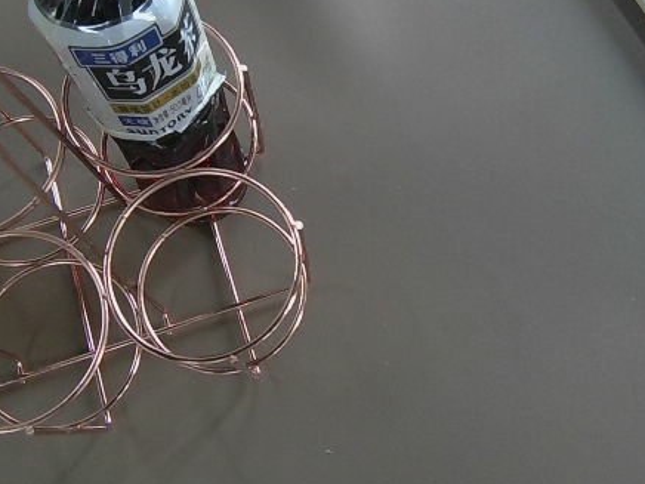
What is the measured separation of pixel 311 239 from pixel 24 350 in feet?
0.593

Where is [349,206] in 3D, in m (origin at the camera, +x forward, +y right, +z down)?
(0.425, 0.017, -0.022)

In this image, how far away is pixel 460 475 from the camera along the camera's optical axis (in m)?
0.385

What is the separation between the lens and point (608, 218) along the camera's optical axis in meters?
0.422

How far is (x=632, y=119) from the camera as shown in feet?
1.440

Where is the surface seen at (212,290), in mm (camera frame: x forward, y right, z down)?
(411, -66, 29)

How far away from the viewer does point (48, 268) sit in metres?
0.415

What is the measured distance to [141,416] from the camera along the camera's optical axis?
1.290 ft

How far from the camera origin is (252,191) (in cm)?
42.8

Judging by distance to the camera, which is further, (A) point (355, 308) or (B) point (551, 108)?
(B) point (551, 108)

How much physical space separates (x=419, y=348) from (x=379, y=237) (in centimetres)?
7.0

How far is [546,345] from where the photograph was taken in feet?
1.323

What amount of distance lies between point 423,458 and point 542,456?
0.065 m

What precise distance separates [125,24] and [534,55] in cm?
29.4

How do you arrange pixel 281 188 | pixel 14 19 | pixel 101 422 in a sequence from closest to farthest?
pixel 101 422
pixel 281 188
pixel 14 19

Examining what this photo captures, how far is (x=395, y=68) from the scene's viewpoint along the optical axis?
0.449 metres

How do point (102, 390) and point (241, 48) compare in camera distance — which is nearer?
point (102, 390)

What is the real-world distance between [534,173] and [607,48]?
104 mm

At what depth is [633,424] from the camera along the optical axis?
0.392 metres

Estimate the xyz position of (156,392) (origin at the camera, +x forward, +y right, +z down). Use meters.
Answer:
(0.397, -0.095, 0.086)

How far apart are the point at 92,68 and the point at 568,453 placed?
0.316 meters

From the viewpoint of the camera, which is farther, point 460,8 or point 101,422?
point 460,8

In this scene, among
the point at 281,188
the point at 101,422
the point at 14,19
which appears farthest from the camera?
the point at 14,19
